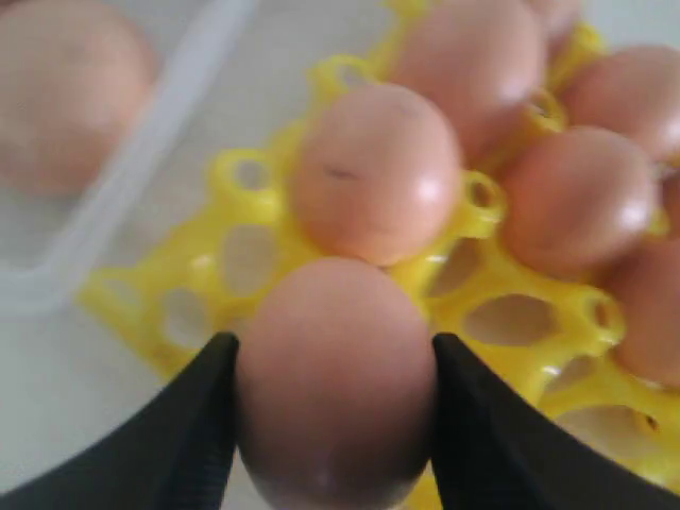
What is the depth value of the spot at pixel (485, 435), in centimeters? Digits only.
8.2
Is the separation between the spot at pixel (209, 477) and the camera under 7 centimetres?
no
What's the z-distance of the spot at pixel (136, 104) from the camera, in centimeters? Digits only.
16.1
